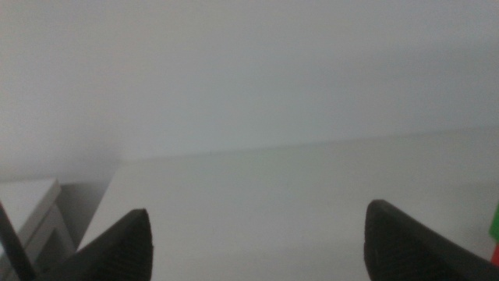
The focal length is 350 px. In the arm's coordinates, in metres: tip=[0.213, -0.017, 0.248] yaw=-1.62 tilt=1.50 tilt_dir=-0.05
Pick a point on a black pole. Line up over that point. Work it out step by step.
Black pole: at (12, 248)
Where the gripper would land: below the image
Gap right in the image: about -0.305 m
Gap up in the image: about 0.238 m
Image right, in the arm's axes = (cos(yaw), sin(yaw)) = (cos(-1.62), sin(-1.62)) = (-0.049, -0.999)
Image up, in the arm's axes = (-sin(yaw), cos(yaw)) = (0.999, -0.049)
Move = gap right * image right + gap up * image up = -0.305 * (-0.049, -0.999) + 0.238 * (0.999, -0.049) = (0.253, 0.293) m
Goal = tip + move = (0.213, -0.017) + (0.253, 0.293) = (0.466, 0.276) m
Distance to move = sqrt(0.253^2 + 0.293^2) = 0.387 m
Already lined up (within 0.02 m)? 0.387 >= 0.02, so no
